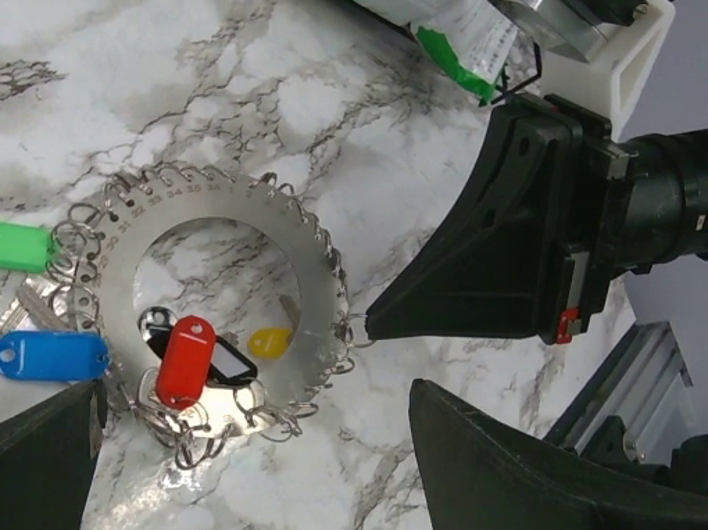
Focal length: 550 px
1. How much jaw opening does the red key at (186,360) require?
2.2 cm
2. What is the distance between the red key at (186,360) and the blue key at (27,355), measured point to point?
7.0 cm
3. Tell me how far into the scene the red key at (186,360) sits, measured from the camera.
25.6 cm
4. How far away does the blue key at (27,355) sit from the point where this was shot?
23.7 cm
